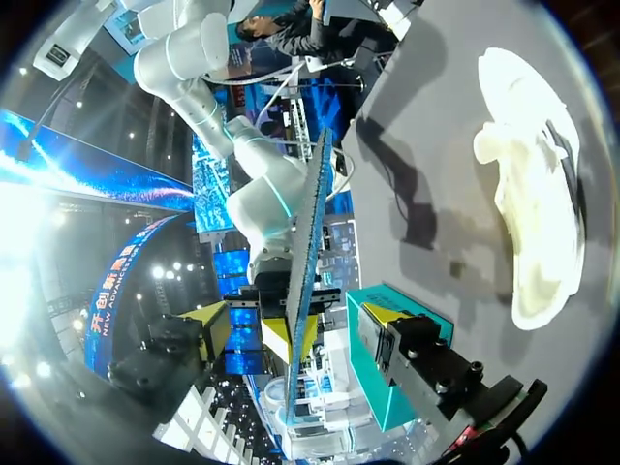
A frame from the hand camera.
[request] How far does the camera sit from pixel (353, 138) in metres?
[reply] about 0.75 m
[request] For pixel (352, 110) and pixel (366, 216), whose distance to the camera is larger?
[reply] pixel (352, 110)
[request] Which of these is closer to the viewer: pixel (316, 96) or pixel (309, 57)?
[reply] pixel (309, 57)
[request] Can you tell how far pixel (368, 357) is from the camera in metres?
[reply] about 0.64 m
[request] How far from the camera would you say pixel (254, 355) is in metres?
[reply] about 5.94 m
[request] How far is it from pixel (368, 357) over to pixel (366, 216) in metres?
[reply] about 0.54 m
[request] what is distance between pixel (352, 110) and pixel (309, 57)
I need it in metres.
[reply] about 1.22 m
